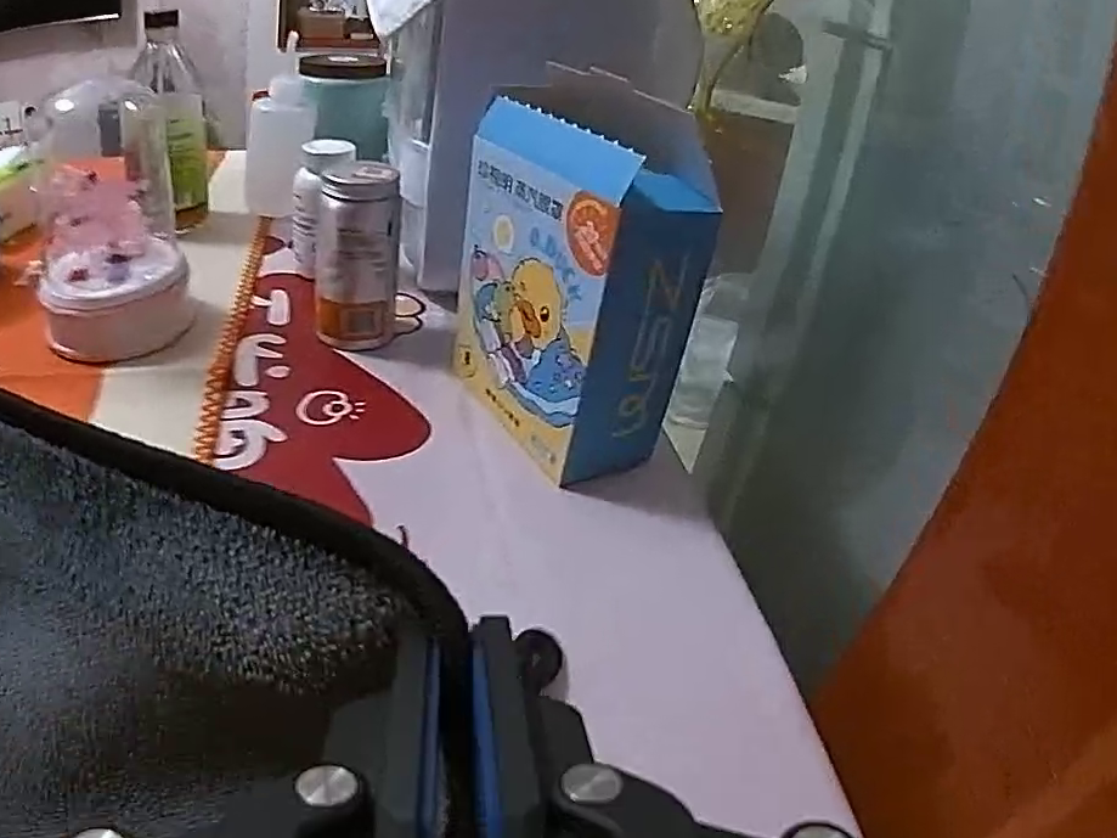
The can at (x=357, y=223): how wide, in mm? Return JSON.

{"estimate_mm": 51}

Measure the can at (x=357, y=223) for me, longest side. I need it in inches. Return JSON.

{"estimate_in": 4.7}

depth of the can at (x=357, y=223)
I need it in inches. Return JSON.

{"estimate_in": 16.8}

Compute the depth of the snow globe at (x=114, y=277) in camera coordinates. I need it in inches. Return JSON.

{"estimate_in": 17.0}

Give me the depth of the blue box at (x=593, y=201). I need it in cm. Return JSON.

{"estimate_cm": 30.7}

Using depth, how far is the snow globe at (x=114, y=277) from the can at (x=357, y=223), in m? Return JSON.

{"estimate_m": 0.161}

